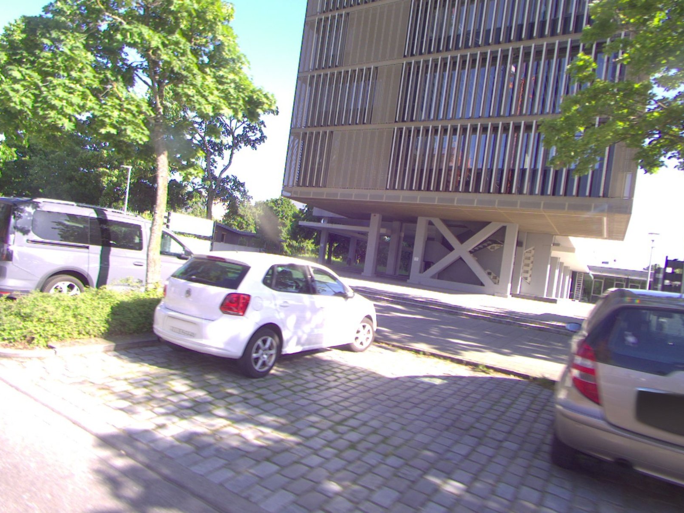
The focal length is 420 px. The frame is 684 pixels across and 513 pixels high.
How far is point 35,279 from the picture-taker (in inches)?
266

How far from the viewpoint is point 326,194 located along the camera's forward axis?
2675 centimetres

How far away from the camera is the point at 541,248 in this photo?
91.8ft

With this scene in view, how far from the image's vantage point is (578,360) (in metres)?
3.42

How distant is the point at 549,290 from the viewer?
105 ft

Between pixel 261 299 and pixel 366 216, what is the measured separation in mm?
27778

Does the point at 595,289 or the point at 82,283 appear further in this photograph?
the point at 595,289

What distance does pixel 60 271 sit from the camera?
712 cm

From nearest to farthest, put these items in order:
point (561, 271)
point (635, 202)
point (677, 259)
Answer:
1. point (677, 259)
2. point (635, 202)
3. point (561, 271)

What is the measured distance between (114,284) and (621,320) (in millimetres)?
6917

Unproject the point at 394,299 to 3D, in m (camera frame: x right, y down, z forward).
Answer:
(1.93, 1.50, 15.28)

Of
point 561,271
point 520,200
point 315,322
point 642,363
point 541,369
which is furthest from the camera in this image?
point 561,271

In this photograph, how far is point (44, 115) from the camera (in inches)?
206

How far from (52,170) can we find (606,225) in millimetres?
44337

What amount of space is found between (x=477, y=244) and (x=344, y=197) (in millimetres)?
8949

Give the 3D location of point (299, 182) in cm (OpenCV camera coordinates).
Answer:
(-280, -470, 2809)

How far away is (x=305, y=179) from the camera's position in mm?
27778

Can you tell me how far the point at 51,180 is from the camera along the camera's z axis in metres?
39.5

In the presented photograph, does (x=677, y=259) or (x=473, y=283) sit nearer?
(x=677, y=259)

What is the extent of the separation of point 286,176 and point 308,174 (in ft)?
5.82

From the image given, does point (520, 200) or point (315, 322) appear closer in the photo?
point (315, 322)

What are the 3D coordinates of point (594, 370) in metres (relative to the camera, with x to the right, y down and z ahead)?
(1.96, 0.85, 3.18)

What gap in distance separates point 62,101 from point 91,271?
319cm
